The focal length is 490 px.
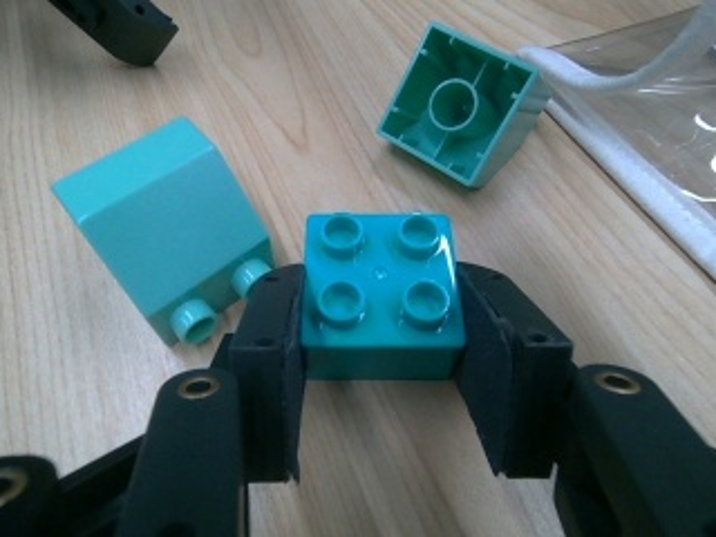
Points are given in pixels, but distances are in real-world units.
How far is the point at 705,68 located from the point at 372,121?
0.348 feet

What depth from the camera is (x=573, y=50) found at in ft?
0.56

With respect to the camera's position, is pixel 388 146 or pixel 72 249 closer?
pixel 72 249

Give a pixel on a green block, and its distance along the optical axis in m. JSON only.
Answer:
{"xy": [457, 104], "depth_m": 0.131}

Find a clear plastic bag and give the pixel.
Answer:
(670, 168)

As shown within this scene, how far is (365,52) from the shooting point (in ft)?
0.56

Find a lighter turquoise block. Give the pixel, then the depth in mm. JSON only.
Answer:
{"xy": [159, 222], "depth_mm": 97}

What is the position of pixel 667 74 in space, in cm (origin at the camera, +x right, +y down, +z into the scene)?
(7.5, -4.7, 12.0)

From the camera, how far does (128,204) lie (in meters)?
0.09

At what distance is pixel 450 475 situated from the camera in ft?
0.32

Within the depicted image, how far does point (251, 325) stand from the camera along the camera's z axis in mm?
74

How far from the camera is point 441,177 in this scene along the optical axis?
0.457 feet

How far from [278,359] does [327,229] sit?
1.31 inches

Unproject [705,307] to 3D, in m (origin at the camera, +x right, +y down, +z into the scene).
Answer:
(0.083, 0.009, 0.119)

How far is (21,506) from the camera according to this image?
4.8 centimetres

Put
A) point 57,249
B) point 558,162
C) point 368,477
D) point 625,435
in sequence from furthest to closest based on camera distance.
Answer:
point 558,162, point 57,249, point 368,477, point 625,435

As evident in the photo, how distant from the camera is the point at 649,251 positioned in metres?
0.13

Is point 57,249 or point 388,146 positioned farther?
point 388,146

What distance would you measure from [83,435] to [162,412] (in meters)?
0.05

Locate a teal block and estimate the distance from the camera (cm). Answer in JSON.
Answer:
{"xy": [381, 294], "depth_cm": 8.8}

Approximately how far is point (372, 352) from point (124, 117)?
4.68 inches
